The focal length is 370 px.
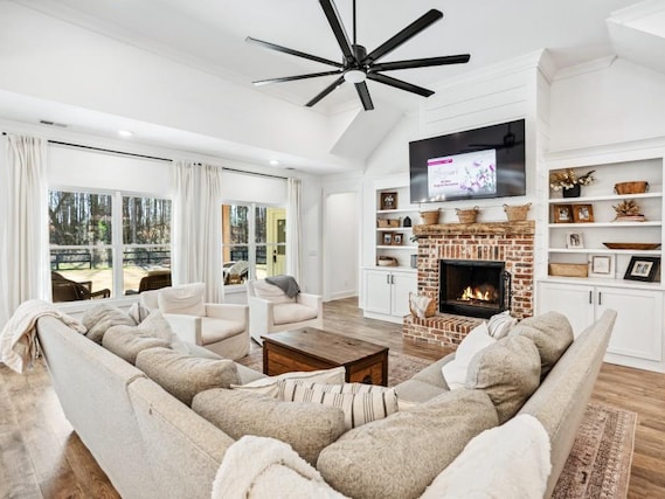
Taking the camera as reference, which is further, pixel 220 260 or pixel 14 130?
pixel 220 260

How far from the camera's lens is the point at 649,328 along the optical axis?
356 centimetres

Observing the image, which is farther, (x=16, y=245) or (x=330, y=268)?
(x=330, y=268)

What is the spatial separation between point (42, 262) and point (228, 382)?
413 cm

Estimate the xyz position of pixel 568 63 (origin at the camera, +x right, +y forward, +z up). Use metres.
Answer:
(2.73, 4.22, 2.15)

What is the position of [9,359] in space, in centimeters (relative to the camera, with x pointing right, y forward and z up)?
(-198, 236, -67)

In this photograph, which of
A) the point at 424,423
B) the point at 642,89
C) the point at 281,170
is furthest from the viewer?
the point at 281,170

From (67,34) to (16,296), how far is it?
9.00ft

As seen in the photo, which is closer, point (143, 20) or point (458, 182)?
point (143, 20)

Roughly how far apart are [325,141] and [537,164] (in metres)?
3.20

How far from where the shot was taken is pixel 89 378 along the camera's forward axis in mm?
1717

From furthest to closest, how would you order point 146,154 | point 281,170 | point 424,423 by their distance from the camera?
point 281,170 > point 146,154 > point 424,423

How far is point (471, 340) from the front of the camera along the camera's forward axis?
92.3 inches

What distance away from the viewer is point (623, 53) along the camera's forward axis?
12.4ft

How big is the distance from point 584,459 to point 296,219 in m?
5.62

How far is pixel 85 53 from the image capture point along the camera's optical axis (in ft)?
11.9

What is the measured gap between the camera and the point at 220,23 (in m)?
3.60

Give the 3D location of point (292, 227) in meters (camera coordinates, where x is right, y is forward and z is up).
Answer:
(-0.73, 6.99, 0.41)

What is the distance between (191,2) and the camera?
3.28 m

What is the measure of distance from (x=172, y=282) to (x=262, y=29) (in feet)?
11.8

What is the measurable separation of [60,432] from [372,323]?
4052 millimetres

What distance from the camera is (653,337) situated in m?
3.53

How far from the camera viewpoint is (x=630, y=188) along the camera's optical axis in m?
3.85
